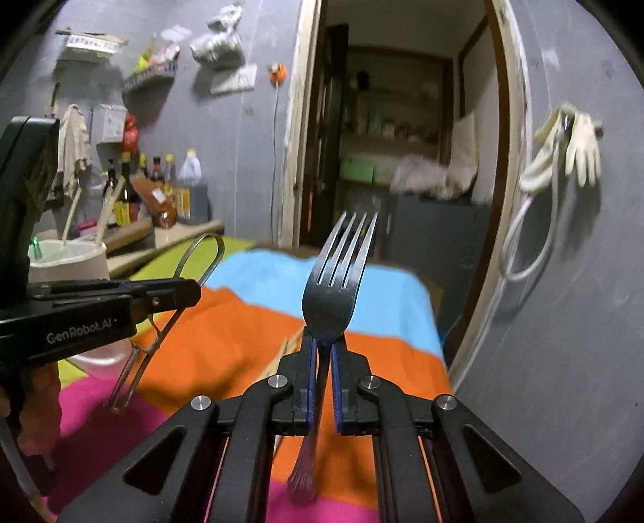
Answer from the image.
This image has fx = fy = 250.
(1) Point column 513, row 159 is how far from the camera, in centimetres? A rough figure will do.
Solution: ~54 centimetres
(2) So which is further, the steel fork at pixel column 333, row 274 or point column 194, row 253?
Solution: point column 194, row 253
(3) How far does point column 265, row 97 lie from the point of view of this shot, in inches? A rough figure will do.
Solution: ~24 inches
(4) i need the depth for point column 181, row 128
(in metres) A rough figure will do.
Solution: ~0.70 metres
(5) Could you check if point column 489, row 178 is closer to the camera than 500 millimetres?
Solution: no
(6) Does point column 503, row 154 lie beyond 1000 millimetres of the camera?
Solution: no
